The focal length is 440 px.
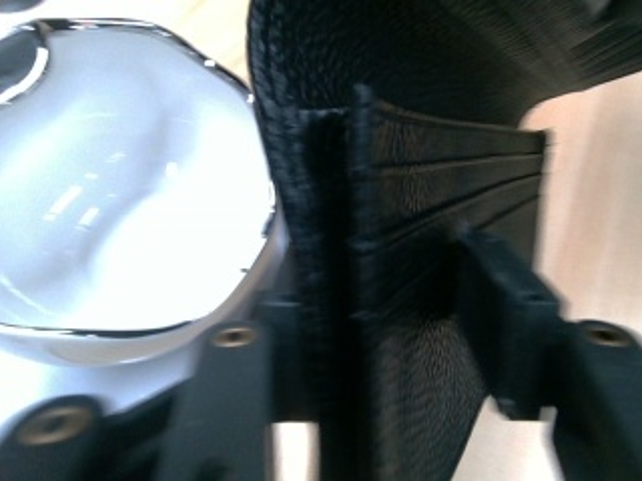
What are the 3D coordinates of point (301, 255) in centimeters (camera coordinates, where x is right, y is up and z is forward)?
(-0.3, -0.3, 8.0)

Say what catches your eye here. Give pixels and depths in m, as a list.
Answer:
- white bowl (75, 201): 0.223 m

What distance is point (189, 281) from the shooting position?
0.227 meters

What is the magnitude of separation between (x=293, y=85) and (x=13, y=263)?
0.169 metres

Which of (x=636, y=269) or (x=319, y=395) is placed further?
(x=636, y=269)

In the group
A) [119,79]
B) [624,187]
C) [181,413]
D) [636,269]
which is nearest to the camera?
[181,413]

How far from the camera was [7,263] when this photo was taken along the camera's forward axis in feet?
0.606

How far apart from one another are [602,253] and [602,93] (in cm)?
14.2

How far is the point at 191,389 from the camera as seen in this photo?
64mm

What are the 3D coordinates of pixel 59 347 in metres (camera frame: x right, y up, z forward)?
(-0.084, -0.034, 0.145)

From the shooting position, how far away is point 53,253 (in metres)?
0.214

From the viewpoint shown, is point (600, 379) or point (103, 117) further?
point (103, 117)

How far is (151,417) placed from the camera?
68 millimetres

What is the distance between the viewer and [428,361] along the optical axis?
0.349 feet

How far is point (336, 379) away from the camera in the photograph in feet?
0.279

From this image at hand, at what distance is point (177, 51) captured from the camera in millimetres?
186

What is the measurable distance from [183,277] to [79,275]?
0.049m

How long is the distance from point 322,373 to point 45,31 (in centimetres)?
16.0
